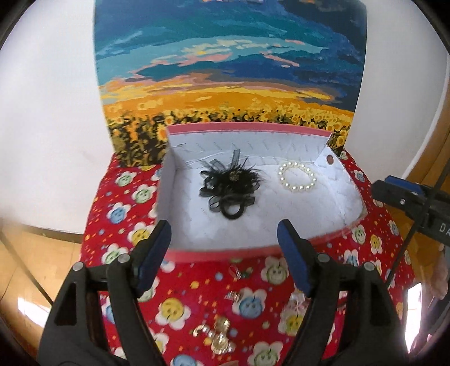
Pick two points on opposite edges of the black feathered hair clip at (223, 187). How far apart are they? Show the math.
Physical size ≈ 7.4 cm
Endpoints: (208, 204), (245, 165)
Size in the image = sqrt((245 - 208)^2 + (204 - 165)^2) = 54 px
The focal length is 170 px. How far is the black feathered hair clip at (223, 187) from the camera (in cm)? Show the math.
Depth = focal length * physical size / size in the image = 170 * 7.4 / 54 = 23.3 cm
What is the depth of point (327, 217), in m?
0.231
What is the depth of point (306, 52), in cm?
19.8
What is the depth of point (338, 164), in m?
0.251
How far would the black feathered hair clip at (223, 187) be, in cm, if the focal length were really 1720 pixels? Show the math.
Depth = focal length * physical size / size in the image = 1720 * 7.4 / 54 = 235.7 cm
